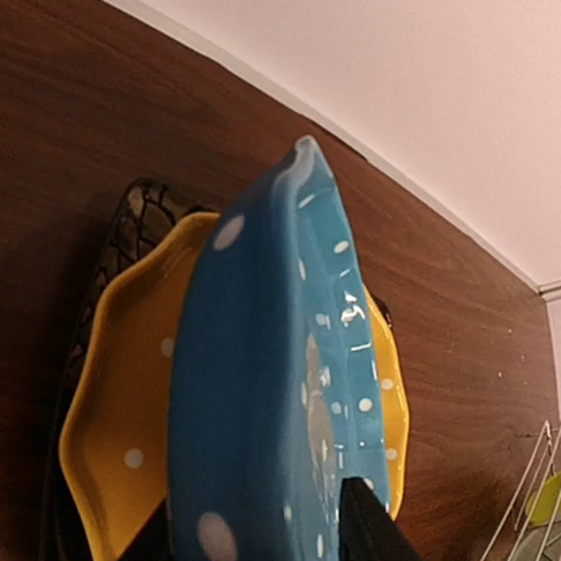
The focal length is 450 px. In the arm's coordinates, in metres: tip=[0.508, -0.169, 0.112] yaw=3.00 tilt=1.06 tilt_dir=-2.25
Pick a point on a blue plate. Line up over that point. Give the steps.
Blue plate: at (274, 417)
Where the gripper would land: (135, 477)
Offset right in the picture ≈ -0.023 m, after correcting for the viewing angle (in raw pixels, the point is right of the landing spot)
Offset up in the picture ≈ 0.016 m
Picture right, in the arm's axes = (cos(yaw), sin(yaw)) = (cos(3.00), sin(3.00)) = (-0.990, 0.141)
Picture up, in the arm's axes = (-sin(yaw), cos(yaw)) = (-0.141, -0.990)
Move = offset right × picture right + offset up × picture up = -0.023 × (-0.990, 0.141) + 0.016 × (-0.141, -0.990) = (0.021, -0.019) m
New position = tip + move = (0.508, -0.169) + (0.021, -0.019) = (0.529, -0.188) m
Length of the move = √(0.021² + (-0.019)²) = 0.028 m
Lined up before moving (within 0.02 m)? 0.028 ≥ 0.02, so no
